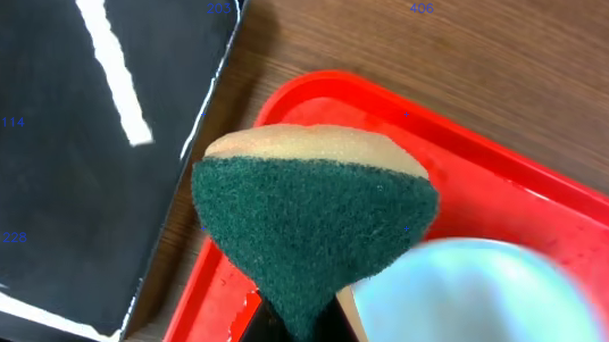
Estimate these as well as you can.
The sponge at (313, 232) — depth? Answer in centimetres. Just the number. 7.3
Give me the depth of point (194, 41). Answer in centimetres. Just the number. 22.9
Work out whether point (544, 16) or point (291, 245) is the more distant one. point (544, 16)
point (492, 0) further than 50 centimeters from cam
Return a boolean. False
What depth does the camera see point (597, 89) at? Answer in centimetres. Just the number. 26.5
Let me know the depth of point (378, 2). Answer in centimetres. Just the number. 24.5
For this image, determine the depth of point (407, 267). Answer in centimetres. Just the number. 23.4
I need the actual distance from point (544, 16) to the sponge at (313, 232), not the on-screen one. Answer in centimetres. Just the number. 27.6
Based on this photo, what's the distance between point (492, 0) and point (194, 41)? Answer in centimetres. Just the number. 20.1
